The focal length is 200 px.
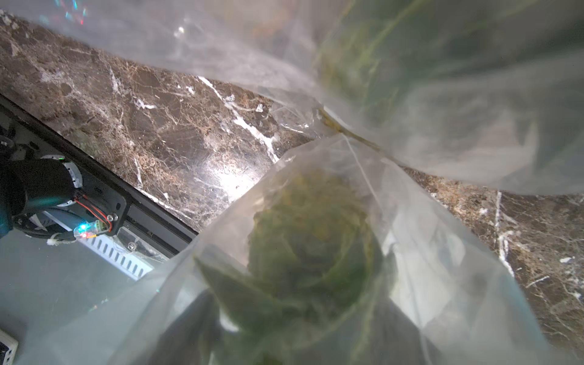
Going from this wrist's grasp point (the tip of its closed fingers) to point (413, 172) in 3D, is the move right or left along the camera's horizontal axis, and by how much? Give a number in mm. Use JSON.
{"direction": "right", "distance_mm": 151}

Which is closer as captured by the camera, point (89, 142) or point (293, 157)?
point (293, 157)

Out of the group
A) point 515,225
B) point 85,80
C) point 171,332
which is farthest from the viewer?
point 85,80

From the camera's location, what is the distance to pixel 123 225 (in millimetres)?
315

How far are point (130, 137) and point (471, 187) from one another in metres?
0.45

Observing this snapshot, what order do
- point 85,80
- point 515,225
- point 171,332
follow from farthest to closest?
point 85,80, point 515,225, point 171,332

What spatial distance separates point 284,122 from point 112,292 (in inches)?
15.23

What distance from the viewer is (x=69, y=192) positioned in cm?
28.8

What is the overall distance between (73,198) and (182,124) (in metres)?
0.20

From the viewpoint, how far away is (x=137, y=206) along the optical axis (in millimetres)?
308

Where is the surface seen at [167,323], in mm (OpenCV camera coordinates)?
(-77, 83, 127)

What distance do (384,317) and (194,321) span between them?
7.0 cm

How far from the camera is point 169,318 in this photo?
0.13m

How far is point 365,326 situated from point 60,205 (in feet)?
1.39

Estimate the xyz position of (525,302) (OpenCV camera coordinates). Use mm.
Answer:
(288, 139, 250)

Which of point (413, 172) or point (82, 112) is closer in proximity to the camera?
point (413, 172)

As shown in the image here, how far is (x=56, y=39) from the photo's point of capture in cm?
27.5

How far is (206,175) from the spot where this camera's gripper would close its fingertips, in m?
0.23

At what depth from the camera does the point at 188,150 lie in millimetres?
280

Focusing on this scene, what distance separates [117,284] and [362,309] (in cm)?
40.4

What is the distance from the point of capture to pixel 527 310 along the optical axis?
24.1cm

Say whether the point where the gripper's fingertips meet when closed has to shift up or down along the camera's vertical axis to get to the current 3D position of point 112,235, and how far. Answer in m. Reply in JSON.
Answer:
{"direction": "down", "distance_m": 0.027}

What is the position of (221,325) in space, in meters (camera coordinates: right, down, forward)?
(-0.033, 0.063, 0.096)

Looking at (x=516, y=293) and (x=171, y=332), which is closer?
(x=171, y=332)

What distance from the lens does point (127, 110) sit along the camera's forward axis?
0.28 m

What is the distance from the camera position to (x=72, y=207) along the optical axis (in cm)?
30.6

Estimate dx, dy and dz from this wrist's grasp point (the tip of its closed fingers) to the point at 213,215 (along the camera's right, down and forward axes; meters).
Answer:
(-0.112, -0.005, 0.199)
